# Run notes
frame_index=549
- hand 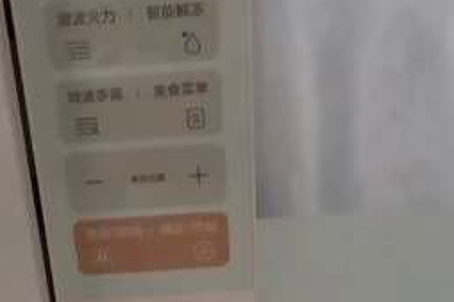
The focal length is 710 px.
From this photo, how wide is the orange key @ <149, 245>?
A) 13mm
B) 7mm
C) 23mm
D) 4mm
C)
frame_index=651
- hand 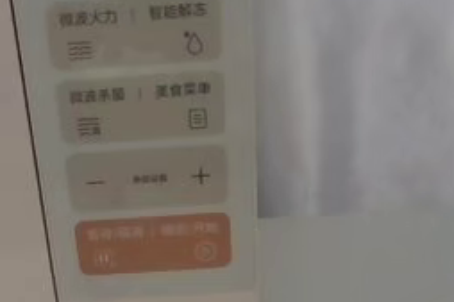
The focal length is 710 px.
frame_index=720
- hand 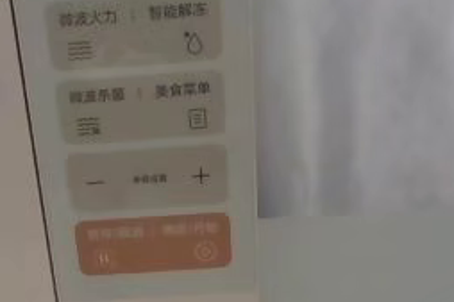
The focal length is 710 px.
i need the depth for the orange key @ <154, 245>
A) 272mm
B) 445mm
A)
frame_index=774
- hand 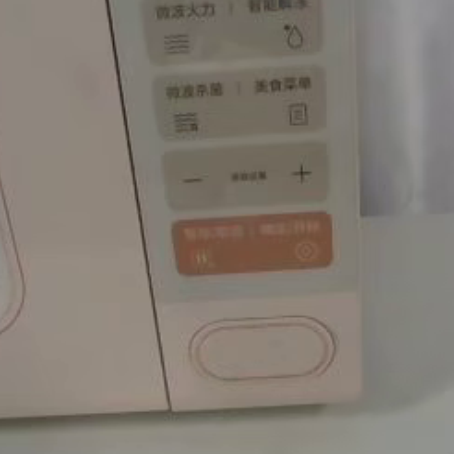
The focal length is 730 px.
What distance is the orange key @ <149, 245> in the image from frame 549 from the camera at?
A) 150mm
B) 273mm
B)
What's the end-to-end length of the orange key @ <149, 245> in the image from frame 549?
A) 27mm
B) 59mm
B)
